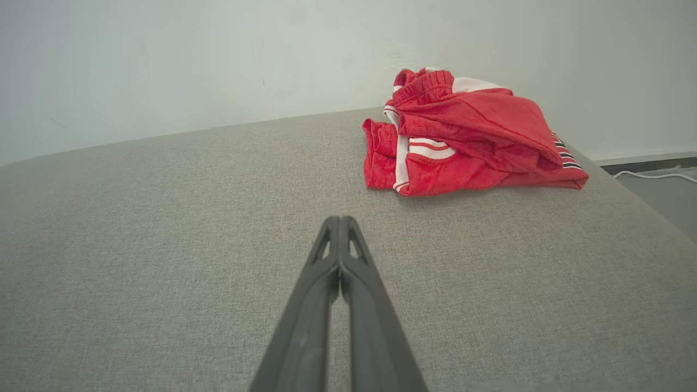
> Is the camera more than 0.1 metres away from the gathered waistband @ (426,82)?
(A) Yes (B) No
A
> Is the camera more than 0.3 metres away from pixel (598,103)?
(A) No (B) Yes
B
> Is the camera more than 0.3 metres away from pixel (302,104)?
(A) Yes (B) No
A
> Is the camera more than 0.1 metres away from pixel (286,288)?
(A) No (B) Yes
B
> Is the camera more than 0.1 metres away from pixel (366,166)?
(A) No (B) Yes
B
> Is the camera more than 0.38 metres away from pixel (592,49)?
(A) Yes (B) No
A
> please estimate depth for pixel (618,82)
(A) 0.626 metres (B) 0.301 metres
A
